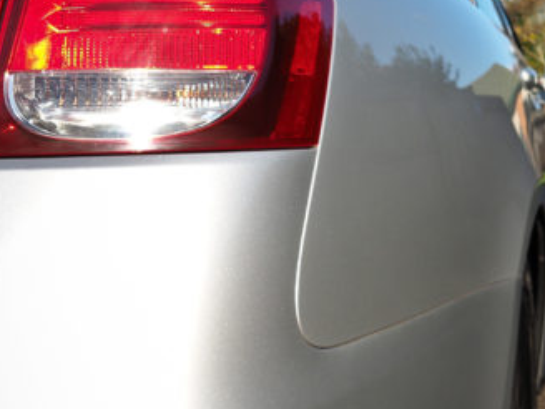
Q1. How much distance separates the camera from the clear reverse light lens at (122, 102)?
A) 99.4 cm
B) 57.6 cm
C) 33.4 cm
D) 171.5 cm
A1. D) 171.5 cm

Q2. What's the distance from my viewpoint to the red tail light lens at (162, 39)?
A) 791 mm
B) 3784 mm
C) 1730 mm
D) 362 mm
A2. C) 1730 mm

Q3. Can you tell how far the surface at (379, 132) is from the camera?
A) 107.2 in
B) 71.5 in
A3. B) 71.5 in

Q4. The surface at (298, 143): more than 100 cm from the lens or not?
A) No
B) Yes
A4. B) Yes

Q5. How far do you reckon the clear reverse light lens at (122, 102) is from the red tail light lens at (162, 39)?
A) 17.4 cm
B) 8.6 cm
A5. B) 8.6 cm

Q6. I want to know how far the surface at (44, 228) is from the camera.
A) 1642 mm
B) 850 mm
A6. A) 1642 mm

